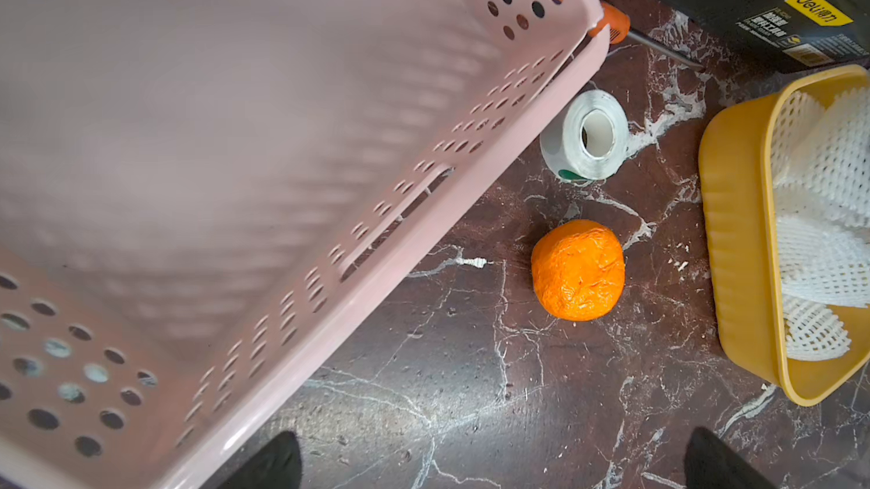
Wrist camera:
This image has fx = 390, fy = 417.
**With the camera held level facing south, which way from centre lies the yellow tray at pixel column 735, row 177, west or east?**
west

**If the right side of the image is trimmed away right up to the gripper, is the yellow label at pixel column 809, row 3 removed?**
yes

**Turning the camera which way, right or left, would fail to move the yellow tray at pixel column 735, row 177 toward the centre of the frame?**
left

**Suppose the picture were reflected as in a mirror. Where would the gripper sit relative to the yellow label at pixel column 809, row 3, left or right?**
right

